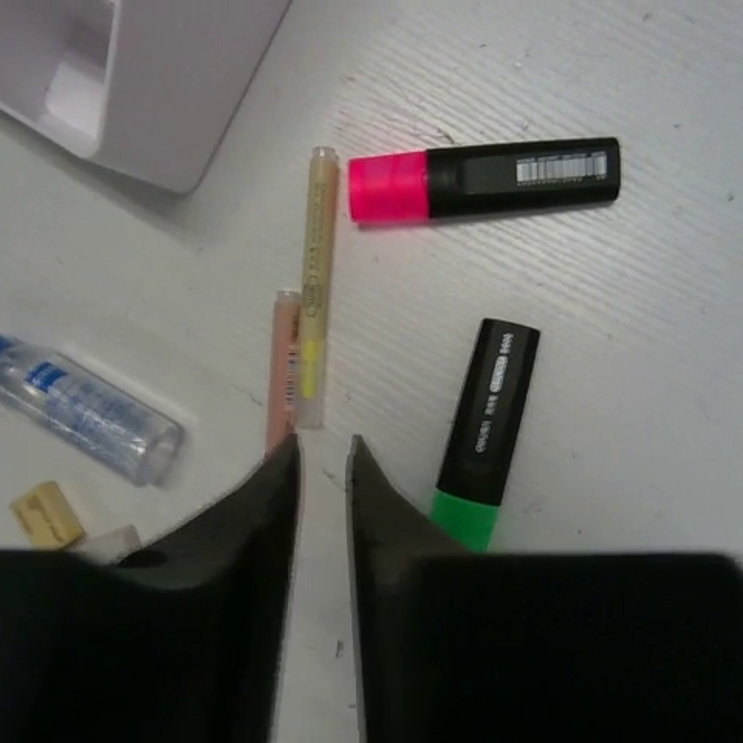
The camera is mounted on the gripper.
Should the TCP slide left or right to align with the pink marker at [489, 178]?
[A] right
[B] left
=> [A] right
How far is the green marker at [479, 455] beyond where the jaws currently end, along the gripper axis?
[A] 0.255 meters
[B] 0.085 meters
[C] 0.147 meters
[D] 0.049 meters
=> [D] 0.049 meters
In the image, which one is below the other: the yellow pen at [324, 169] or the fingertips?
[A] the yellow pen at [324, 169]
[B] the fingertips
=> [B] the fingertips
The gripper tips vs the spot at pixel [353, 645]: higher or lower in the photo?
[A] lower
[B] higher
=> [B] higher
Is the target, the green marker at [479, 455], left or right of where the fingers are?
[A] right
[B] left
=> [A] right
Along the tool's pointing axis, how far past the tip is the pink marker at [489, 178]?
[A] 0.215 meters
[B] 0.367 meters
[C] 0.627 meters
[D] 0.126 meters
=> [D] 0.126 meters
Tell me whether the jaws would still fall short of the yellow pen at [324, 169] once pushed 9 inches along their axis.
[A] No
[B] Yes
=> [A] No
